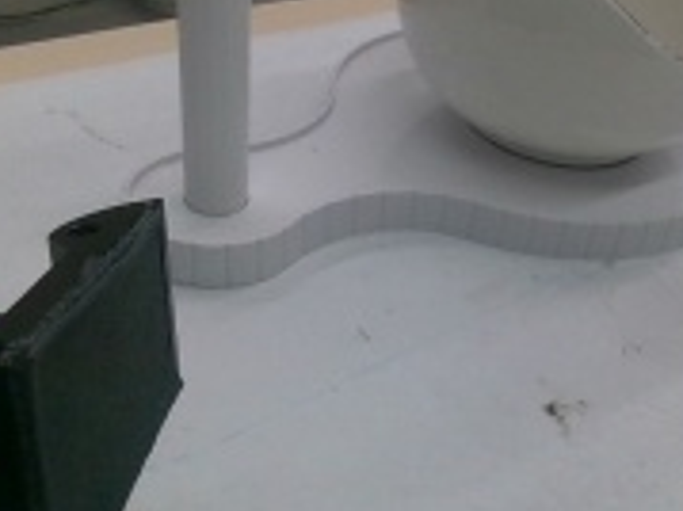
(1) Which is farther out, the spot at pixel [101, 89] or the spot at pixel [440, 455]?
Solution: The spot at pixel [101, 89]
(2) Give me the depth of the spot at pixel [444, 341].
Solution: 244 millimetres
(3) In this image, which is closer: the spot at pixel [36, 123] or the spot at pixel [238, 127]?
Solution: The spot at pixel [238, 127]
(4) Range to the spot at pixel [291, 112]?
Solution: 319 millimetres
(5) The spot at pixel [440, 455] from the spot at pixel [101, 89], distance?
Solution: 223 millimetres
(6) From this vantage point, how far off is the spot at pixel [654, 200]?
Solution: 294 millimetres
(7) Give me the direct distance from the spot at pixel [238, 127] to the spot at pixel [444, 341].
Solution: 88 millimetres
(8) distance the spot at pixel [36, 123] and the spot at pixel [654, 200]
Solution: 234 millimetres
